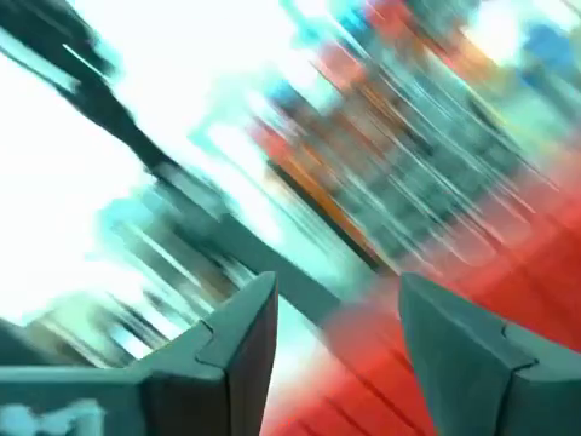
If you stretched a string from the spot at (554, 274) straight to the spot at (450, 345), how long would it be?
19.5 cm
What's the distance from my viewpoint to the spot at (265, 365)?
8.6 cm
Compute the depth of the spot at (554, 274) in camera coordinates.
22.5 cm
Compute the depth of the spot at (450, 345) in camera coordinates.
7.5 cm
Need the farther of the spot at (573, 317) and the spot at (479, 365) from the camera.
the spot at (573, 317)
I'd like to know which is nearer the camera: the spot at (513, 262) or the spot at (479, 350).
the spot at (479, 350)
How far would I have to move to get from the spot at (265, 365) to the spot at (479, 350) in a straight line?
4.4 cm
